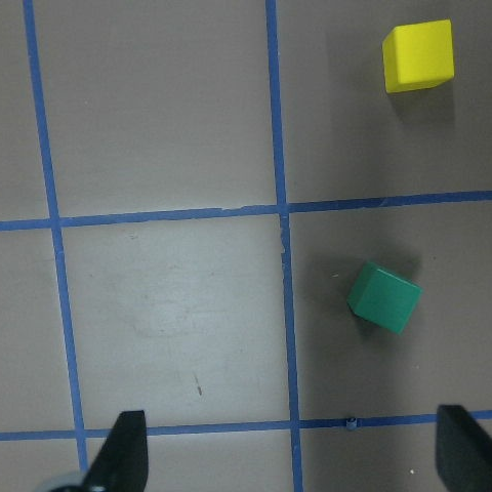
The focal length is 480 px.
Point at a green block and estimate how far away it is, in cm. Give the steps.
Location: (383, 297)
Edge pixels: (354, 283), (411, 312)
Apparent span = sqrt((411 - 354)**2 + (312 - 283)**2) = 64 px
Real span ~ 6.2 cm
Distance from the camera = focal length * real span / apparent span = 480 * 6.2 / 64 = 46.5 cm
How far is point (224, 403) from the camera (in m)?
0.548
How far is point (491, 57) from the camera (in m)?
0.459
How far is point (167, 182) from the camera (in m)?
0.495
